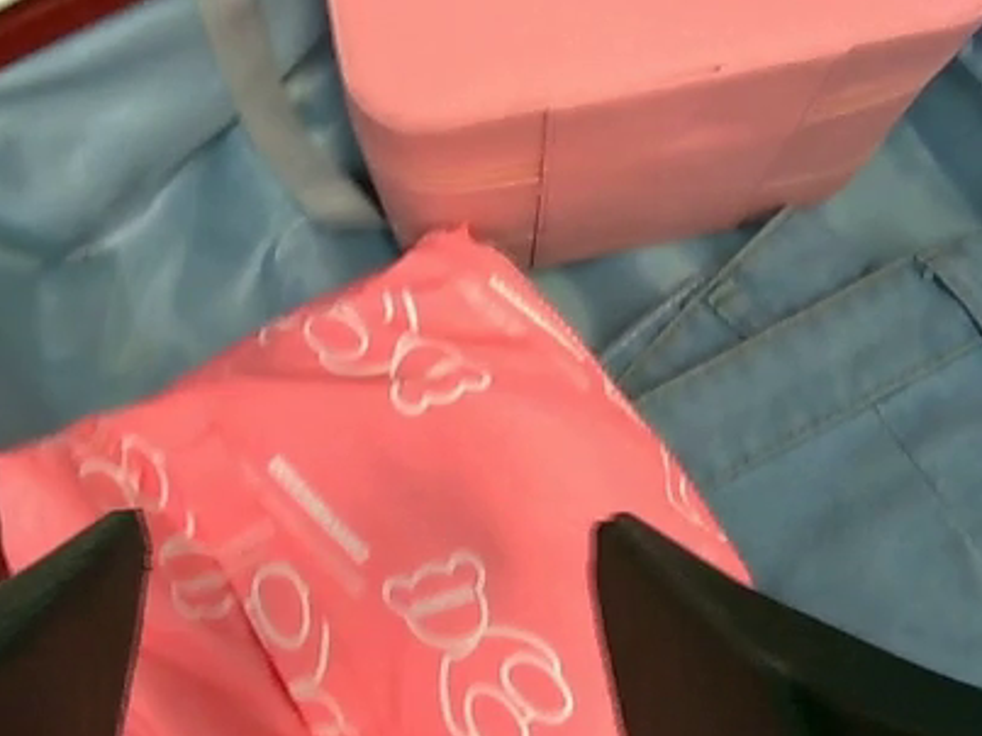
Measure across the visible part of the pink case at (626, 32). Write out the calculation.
Actual span ≈ 17.9 cm
Edges: (337, 32), (971, 32)
Span in the image = 971 - 337 = 634 px
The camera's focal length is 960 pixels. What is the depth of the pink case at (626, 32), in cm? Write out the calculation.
Depth = focal length * actual span / span in the image = 960 * 17.9 / 634 = 27.1 cm
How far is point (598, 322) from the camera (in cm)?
39.4
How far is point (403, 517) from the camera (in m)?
0.30
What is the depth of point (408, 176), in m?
0.31
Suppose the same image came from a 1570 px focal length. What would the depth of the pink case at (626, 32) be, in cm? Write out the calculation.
Depth = focal length * actual span / span in the image = 1570 * 17.9 / 634 = 44.3 cm
